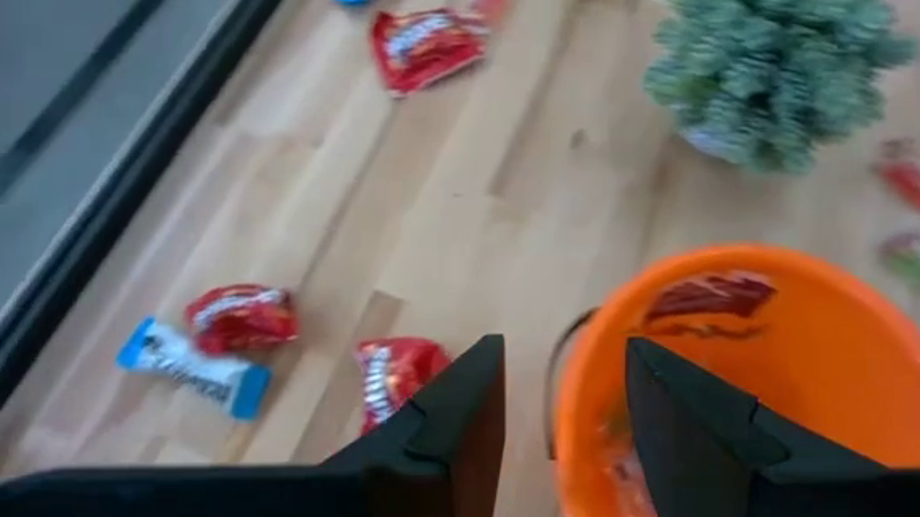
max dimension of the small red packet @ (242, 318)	2.5 inches
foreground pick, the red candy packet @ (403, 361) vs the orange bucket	the orange bucket
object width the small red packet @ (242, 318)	1.6 inches
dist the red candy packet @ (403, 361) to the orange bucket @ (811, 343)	8.8 inches
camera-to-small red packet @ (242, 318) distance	12.5 inches
